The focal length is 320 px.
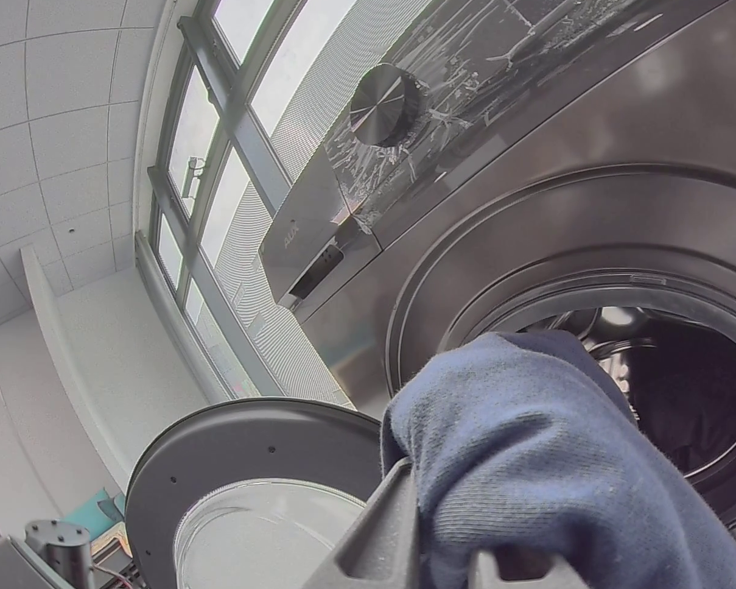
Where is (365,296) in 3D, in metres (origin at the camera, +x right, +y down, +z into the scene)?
(-0.003, 0.002, 0.311)

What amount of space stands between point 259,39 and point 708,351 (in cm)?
200.4

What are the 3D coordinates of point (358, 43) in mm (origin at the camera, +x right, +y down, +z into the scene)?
(-80, -955, 1027)

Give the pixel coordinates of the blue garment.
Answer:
(545, 470)

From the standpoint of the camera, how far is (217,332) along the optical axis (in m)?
2.942

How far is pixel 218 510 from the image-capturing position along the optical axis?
0.301 m

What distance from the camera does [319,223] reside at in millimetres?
303

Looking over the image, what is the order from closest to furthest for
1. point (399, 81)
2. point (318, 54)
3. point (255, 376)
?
point (399, 81) → point (318, 54) → point (255, 376)

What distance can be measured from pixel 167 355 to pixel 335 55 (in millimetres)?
3486

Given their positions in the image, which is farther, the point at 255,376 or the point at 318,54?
the point at 255,376

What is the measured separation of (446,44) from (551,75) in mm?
72

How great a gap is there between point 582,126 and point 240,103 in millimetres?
1906

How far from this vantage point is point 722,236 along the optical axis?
104 mm

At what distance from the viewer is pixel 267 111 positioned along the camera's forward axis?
4.894ft

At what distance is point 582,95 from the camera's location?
0.127 metres

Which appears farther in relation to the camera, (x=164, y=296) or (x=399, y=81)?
(x=164, y=296)

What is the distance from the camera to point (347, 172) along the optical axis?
0.847 feet

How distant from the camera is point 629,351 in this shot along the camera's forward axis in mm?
387
